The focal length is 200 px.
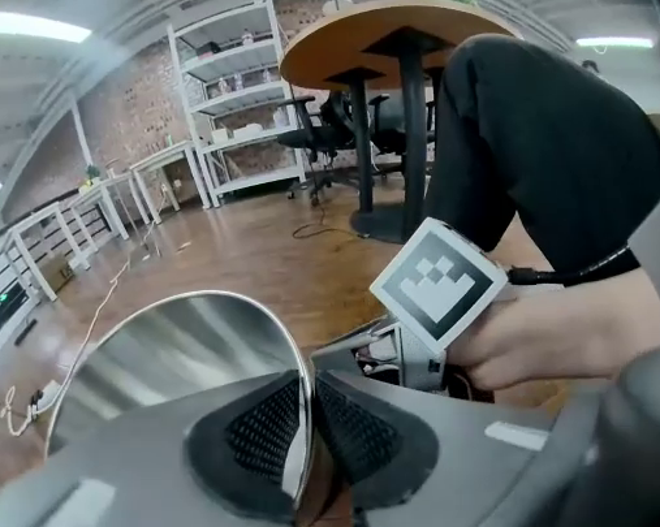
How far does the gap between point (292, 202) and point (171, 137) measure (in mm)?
1998

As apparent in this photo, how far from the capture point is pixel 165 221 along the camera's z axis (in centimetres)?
179.7

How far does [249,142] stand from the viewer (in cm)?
211.1

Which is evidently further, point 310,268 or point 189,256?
point 189,256

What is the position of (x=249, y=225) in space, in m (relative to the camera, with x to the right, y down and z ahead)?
(-0.512, -0.249, 1.185)

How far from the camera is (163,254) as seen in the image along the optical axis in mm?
1010

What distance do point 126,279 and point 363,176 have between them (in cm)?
149.8

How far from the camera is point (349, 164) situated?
246.8cm

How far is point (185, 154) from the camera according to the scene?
1.65 m

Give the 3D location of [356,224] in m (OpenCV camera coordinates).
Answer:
(0.134, -0.201, 1.005)

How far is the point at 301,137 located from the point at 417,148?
2.918ft

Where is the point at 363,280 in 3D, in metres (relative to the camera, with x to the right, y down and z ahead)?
(0.110, 0.054, 0.632)

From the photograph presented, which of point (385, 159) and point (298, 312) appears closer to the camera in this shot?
point (298, 312)

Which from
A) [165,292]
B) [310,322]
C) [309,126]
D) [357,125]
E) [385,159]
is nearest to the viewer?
[310,322]

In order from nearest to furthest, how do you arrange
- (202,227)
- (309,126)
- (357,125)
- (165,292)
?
(165,292) → (357,125) → (309,126) → (202,227)

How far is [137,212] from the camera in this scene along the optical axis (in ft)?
7.37

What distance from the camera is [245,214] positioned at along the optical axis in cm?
143.9

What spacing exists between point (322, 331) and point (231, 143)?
1989mm

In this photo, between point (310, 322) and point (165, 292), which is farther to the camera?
point (165, 292)

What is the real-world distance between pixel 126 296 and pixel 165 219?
1.77m

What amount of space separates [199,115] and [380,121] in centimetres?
210.8

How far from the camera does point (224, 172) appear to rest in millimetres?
2206

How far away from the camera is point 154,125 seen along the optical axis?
1703 millimetres
